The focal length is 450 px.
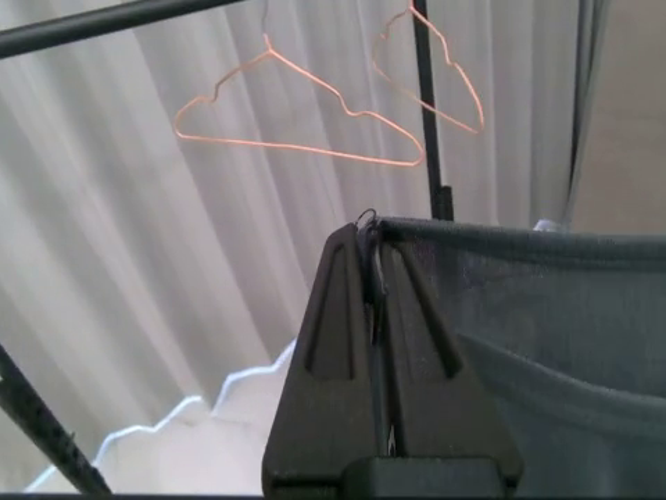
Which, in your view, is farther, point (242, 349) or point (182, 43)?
point (242, 349)

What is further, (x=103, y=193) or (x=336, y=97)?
(x=336, y=97)

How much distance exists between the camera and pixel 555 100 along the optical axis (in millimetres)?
1649

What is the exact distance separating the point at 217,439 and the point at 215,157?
0.829 metres

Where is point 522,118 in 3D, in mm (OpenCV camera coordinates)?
(669, -464, 1608)

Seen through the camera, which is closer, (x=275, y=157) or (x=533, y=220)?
(x=275, y=157)

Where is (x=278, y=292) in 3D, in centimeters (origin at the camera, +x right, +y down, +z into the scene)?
(-17.8, 13.8, 146.7)

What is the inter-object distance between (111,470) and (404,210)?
1208mm

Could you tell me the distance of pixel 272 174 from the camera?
1265mm

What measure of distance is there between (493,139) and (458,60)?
1.037ft

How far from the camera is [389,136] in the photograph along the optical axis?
4.602ft

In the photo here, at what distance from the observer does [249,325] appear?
56.92 inches

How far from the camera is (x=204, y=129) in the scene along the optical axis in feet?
3.773

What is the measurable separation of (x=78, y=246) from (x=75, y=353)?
328mm

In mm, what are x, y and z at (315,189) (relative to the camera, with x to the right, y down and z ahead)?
(-52, -178, 1346)

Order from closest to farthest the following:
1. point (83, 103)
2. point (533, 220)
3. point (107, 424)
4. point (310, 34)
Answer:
point (83, 103)
point (310, 34)
point (107, 424)
point (533, 220)

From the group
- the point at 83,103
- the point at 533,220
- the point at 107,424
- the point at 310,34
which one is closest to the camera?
the point at 83,103

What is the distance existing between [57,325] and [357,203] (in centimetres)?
91.9

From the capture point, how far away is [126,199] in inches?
44.70

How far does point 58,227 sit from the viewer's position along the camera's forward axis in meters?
1.089

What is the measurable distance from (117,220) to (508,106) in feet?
4.251

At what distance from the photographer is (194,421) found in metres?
1.415

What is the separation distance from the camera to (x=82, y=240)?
112.9 centimetres
